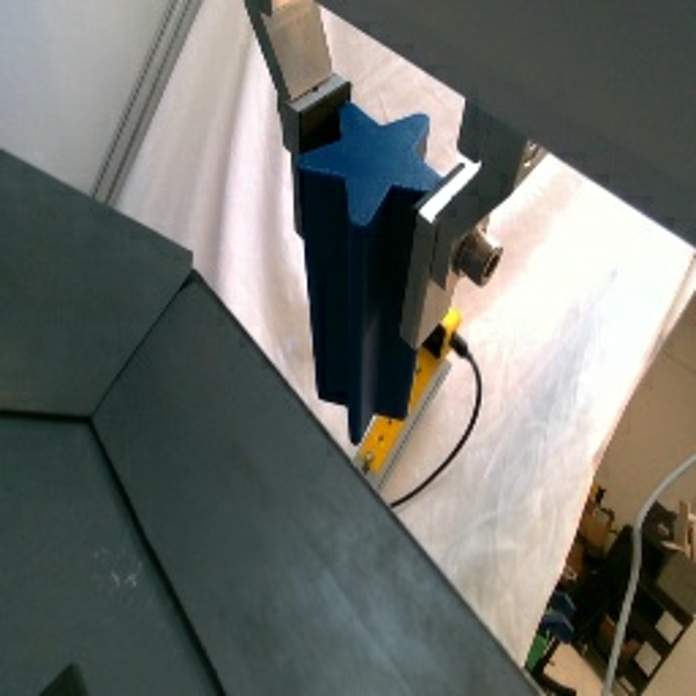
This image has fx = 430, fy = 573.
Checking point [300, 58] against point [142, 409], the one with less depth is point [300, 58].
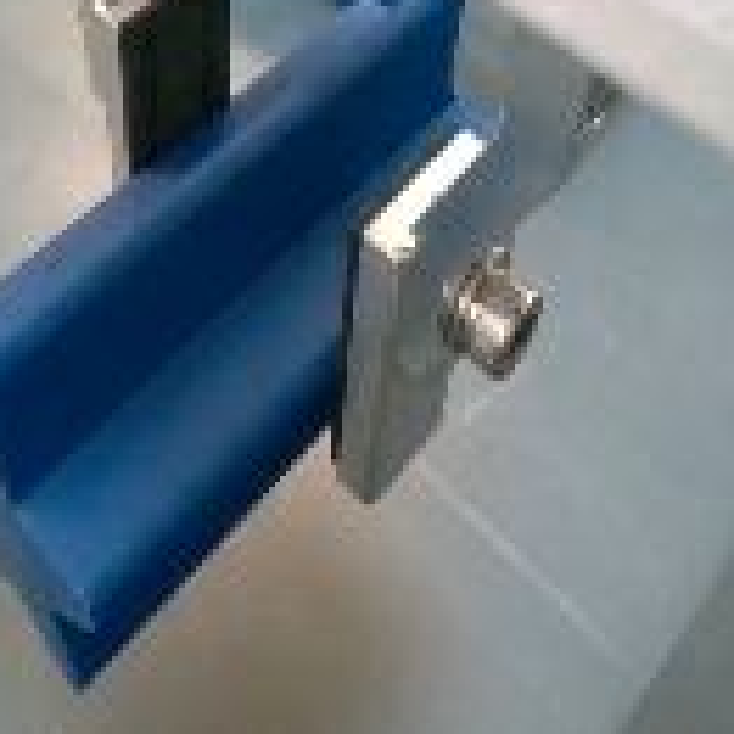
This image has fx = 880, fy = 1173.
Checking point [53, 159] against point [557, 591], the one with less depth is point [557, 591].
